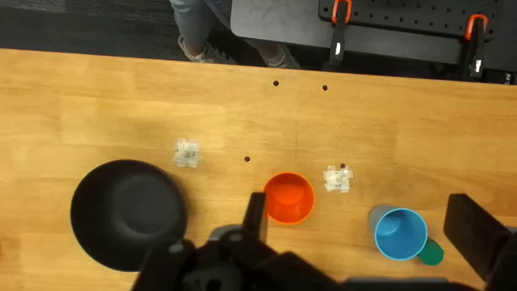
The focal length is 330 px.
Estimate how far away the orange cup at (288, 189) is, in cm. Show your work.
True span ≈ 8.6 cm
Endpoints: (285, 171), (294, 224)
Apparent span = sqrt((294 - 285)^2 + (224 - 171)^2) = 54 px
Distance = focal length * true span / apparent span = 330 * 8.6 / 54 = 52.6 cm
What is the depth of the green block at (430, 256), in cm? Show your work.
True span ≈ 3.8 cm
Endpoints: (426, 264), (438, 244)
Apparent span = sqrt((438 - 426)^2 + (264 - 244)^2) = 23 px
Distance = focal length * true span / apparent span = 330 * 3.8 / 23 = 54.5 cm
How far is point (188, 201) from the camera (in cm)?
56.1
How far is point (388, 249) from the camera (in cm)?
51.8
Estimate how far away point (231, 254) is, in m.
0.106
